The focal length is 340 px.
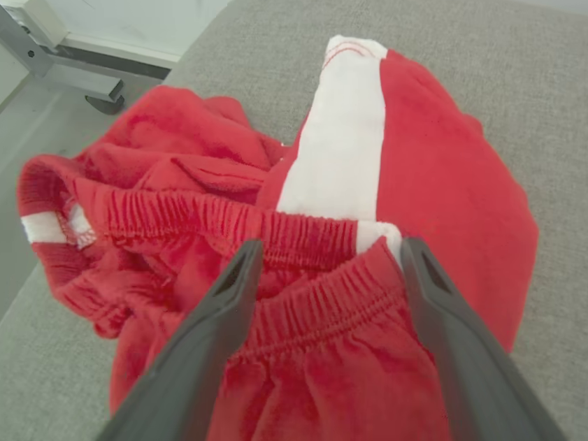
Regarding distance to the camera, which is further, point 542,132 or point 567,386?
point 542,132

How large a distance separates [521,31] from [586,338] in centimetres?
17.7

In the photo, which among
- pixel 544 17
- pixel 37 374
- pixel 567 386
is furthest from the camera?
pixel 544 17

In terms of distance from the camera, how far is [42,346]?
15.7 centimetres

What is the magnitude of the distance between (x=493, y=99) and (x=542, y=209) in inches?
2.61

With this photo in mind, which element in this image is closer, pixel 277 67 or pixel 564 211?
pixel 564 211

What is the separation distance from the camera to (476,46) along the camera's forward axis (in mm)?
187

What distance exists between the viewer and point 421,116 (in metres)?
0.145

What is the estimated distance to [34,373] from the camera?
15.1 centimetres

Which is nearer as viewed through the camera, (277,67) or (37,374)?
(37,374)

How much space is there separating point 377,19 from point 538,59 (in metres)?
0.098

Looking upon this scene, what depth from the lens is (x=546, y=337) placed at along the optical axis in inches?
4.42

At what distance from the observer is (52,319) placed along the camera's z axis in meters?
0.162

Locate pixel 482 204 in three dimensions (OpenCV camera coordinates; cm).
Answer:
(7.6, -0.7, 12.9)

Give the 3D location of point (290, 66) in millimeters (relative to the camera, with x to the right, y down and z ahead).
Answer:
(-1, -91, 206)

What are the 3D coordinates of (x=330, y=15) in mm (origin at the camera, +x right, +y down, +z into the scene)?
(24, -134, 224)

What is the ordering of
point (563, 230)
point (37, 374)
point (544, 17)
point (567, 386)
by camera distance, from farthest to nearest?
point (544, 17), point (37, 374), point (563, 230), point (567, 386)

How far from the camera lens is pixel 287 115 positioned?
0.188 metres

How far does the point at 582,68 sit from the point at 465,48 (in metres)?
0.063

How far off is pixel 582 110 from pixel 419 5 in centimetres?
12.1

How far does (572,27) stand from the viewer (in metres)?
0.185

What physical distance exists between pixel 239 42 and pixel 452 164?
0.165m

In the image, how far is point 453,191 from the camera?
0.435 feet
